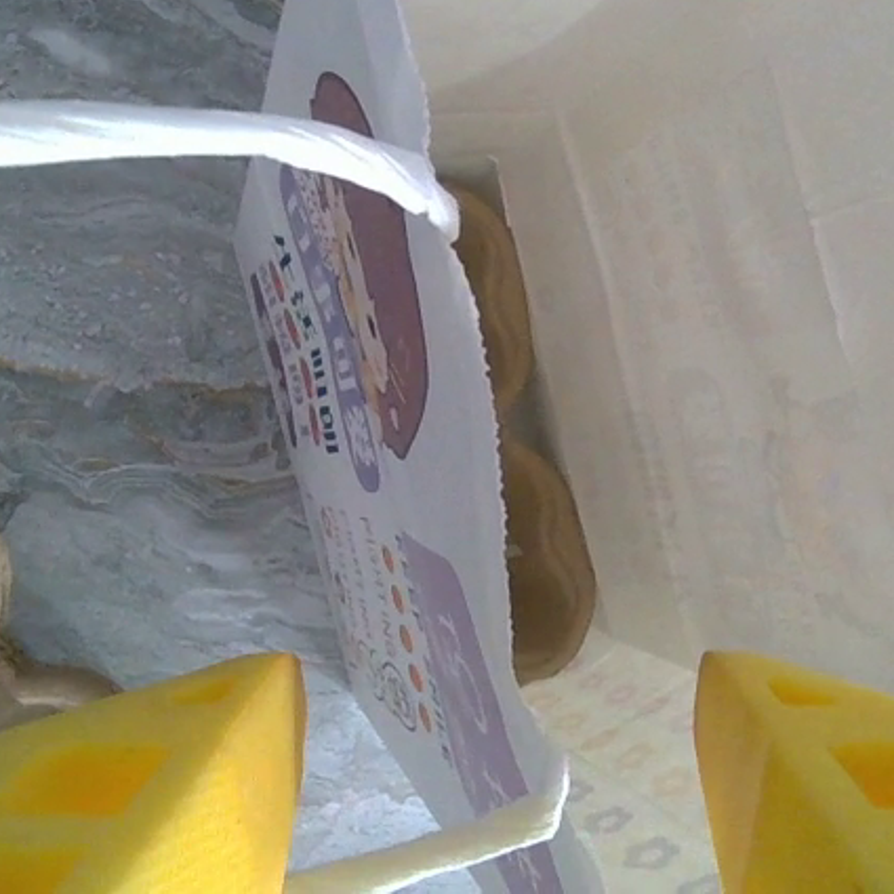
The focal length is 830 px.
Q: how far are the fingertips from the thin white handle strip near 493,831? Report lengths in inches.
Around 0.9 in
